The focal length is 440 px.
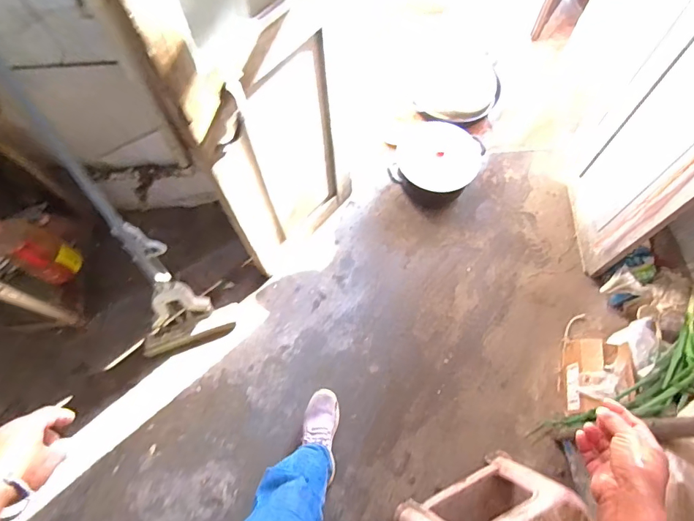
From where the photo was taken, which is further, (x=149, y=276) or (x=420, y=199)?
(x=420, y=199)

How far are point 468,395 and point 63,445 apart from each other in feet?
3.698

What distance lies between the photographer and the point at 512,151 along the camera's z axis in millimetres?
1644

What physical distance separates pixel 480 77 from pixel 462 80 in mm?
76

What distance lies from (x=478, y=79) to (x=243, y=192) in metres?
1.028

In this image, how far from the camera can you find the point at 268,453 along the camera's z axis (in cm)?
122.5

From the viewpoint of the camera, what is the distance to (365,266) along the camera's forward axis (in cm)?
145.4

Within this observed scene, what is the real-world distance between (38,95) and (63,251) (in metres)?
0.405

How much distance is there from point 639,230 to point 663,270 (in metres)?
0.292

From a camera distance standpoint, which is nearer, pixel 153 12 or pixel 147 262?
pixel 153 12

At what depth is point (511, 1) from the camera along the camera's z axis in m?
1.802

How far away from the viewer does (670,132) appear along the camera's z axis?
3.408ft

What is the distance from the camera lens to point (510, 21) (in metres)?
1.808

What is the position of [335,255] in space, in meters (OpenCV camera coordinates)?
(-0.035, -0.016, 1.478)

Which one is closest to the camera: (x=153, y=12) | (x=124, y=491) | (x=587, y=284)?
(x=153, y=12)

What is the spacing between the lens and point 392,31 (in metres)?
1.639

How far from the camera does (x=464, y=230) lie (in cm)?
149.8

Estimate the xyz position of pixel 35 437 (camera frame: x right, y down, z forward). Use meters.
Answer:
(-0.306, 0.175, 0.456)

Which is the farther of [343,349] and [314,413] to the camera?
[343,349]

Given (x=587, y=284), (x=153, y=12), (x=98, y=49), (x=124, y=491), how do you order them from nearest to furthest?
1. (x=153, y=12)
2. (x=98, y=49)
3. (x=124, y=491)
4. (x=587, y=284)

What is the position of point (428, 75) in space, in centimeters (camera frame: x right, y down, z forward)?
(31.9, -71.1, 165.7)

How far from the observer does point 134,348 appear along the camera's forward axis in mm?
1338

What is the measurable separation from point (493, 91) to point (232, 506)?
1.636 meters
